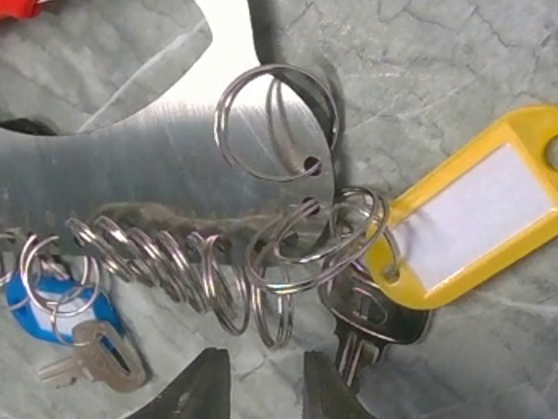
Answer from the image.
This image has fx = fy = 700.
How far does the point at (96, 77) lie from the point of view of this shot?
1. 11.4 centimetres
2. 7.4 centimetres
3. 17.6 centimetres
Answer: 3.
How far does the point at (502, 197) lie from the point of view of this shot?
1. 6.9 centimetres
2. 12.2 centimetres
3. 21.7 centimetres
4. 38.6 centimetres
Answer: 2.
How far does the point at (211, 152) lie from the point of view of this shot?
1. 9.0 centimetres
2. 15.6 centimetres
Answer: 2.
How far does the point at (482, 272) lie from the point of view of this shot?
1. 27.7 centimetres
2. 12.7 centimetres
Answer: 2.
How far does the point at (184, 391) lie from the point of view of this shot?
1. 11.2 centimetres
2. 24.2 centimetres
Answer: 1.
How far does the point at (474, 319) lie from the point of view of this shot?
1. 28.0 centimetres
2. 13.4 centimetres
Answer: 2.
